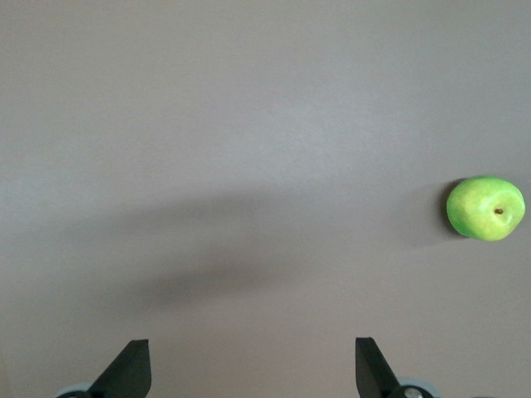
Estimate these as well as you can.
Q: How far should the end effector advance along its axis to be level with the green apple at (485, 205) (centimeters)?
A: About 24.8 centimeters along the axis.
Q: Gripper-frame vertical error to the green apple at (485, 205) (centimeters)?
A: Move the gripper 4.6 centimeters up.
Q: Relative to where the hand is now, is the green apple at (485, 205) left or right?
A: From what I can see, right.
